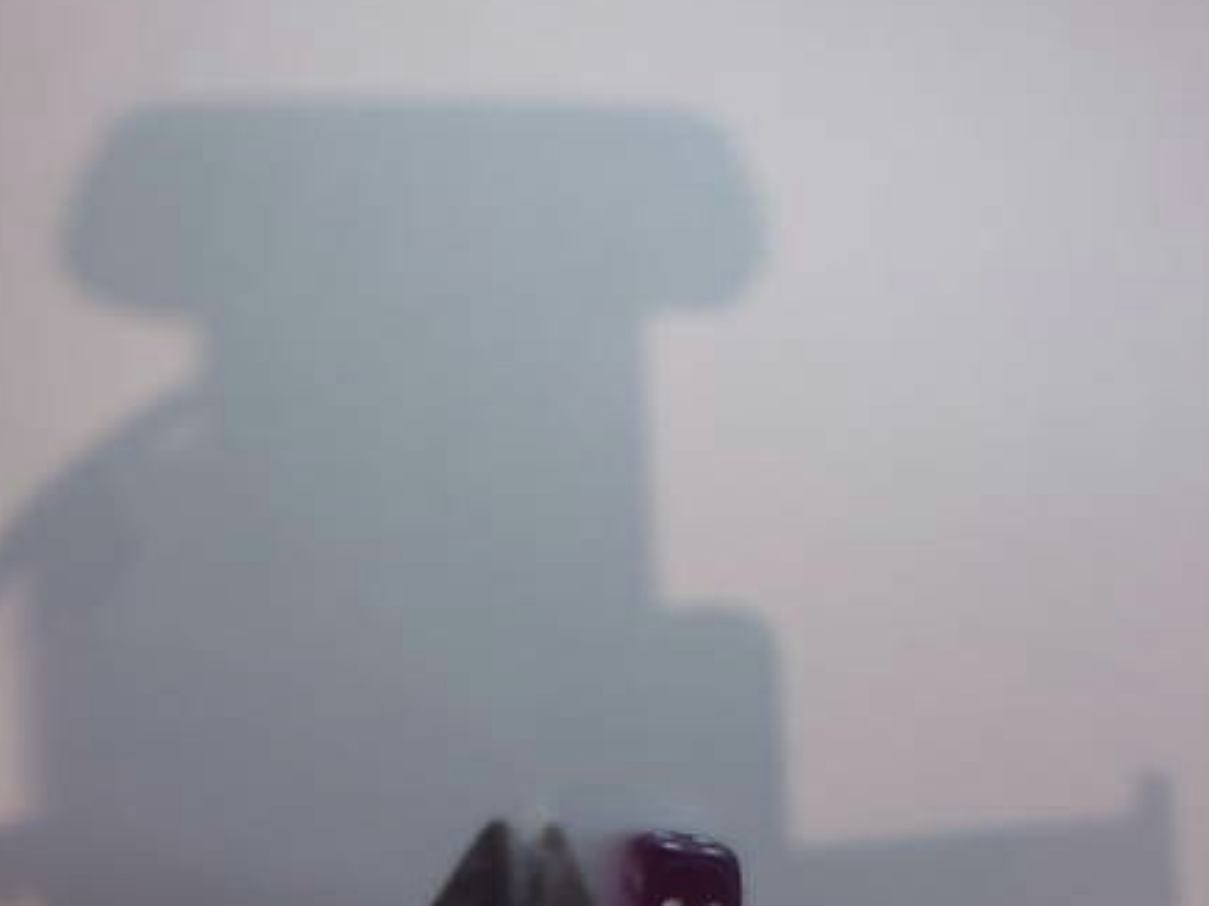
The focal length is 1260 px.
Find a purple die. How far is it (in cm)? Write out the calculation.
Pixel: (685, 879)
Endpoints: (623, 897), (740, 897)
Span in pixels = 740 − 623 = 117 px
True span ≈ 1.4 cm
Distance = focal length × true span / span in pixels = 1260 × 1.4 / 117 = 15.1 cm
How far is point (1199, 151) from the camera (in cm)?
18.7
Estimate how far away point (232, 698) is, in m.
0.15
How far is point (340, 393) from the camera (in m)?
0.16
